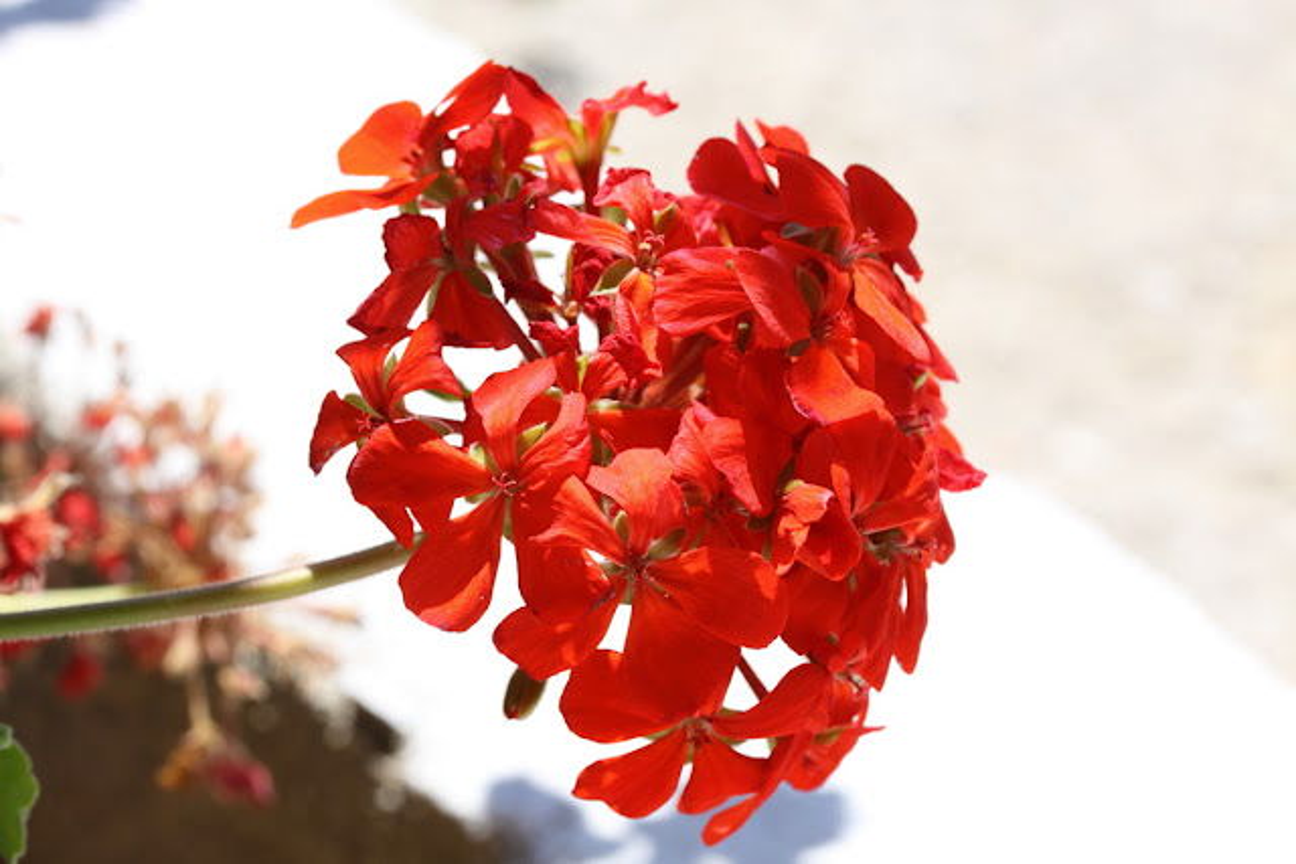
What's the real length of the red petal at pixel <414, 468>, longest dimension?
0.018m.
Edge to edge, how wide is the red petal at pixel <414, 468>?
0.010m.
Looking at the red geranium bunch at pixel <653, 427>, how wide is it?
(a) 0.283m
(b) 0.148m
(c) 0.040m
(d) 0.077m
d
